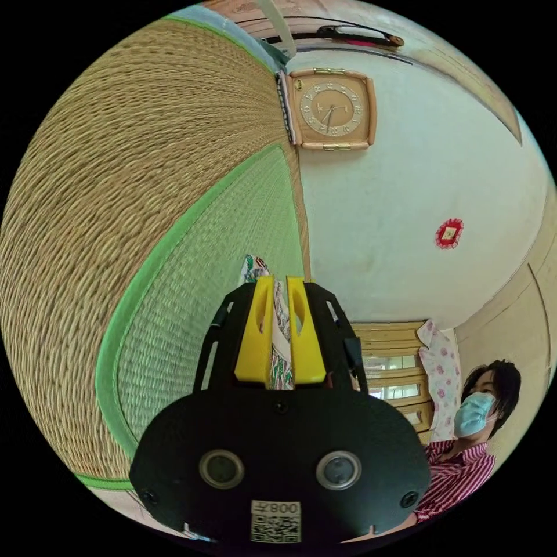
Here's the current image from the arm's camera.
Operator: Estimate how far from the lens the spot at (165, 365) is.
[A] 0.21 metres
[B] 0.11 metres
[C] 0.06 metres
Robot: B
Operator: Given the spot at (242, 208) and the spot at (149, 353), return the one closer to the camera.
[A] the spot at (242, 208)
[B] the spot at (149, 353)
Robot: B
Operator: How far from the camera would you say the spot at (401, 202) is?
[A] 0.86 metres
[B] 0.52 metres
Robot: A
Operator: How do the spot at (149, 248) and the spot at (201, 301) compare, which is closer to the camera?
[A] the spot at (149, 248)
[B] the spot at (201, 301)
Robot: A
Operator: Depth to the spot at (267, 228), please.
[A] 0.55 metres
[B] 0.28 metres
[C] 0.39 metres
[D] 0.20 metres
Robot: C
